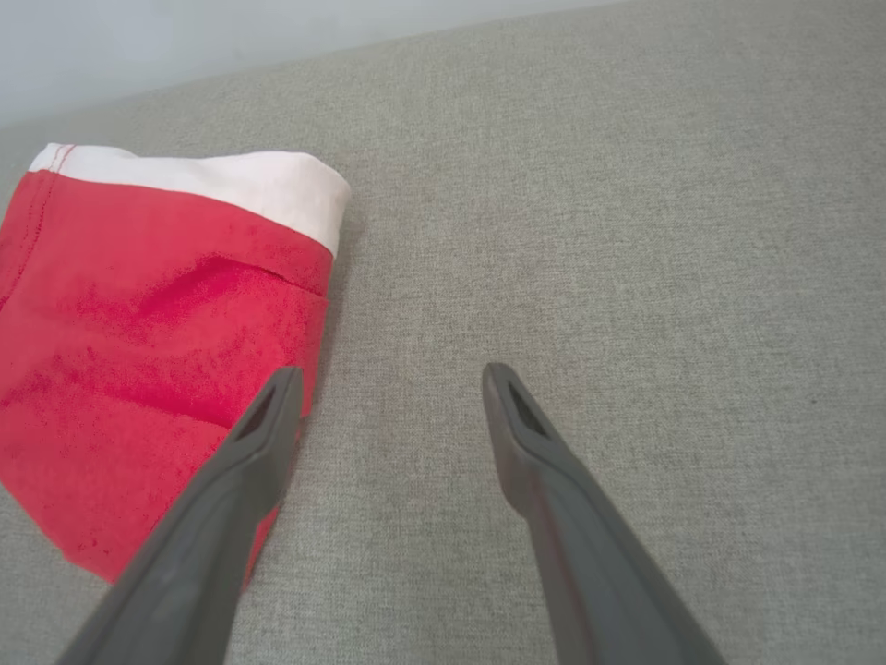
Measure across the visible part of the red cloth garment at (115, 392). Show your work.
True size ≈ 16.7 cm
Opposite edges: (45, 532), (234, 156)
Size in pixels = √((234 - 45)² + (532 - 156)²) = 421 px
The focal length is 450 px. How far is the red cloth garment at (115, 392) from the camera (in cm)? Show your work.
Distance from the camera = focal length × true size / size in pixels = 450 × 16.7 / 421 = 17.9 cm
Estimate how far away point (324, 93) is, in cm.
28.2
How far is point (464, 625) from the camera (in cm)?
16.0
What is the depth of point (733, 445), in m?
0.16
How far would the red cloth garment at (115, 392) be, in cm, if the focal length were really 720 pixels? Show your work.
Distance from the camera = focal length × true size / size in pixels = 720 × 16.7 / 421 = 28.6 cm
